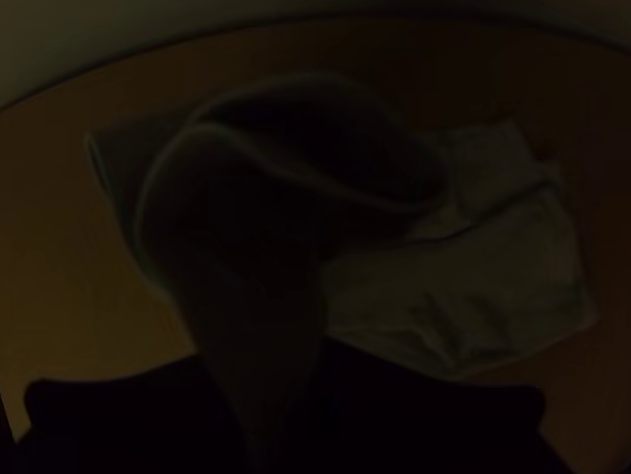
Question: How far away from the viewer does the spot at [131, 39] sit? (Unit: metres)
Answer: 0.311

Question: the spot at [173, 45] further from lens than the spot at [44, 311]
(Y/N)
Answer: Y

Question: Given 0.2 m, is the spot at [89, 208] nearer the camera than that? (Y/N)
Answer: N

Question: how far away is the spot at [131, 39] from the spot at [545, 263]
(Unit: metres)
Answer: 0.509

